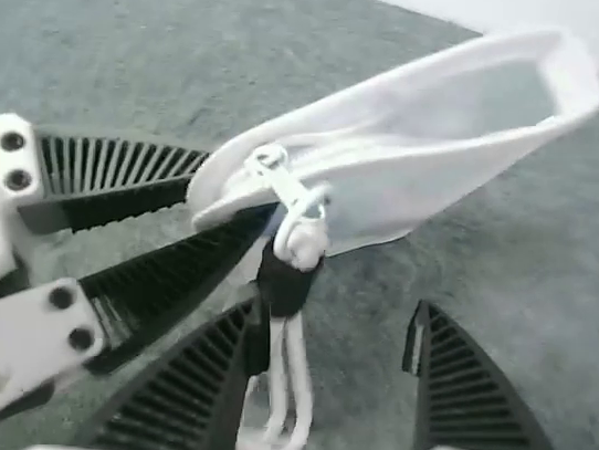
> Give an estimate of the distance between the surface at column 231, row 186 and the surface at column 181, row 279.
Roughly 3.7 centimetres
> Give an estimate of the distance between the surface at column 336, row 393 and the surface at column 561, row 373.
Roughly 13.2 centimetres
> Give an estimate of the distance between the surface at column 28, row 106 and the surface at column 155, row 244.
Roughly 18.5 centimetres
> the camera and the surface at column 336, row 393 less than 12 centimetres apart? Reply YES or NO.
NO
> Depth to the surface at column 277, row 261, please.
Roughly 15.8 centimetres
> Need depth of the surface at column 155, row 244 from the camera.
Roughly 34.0 centimetres
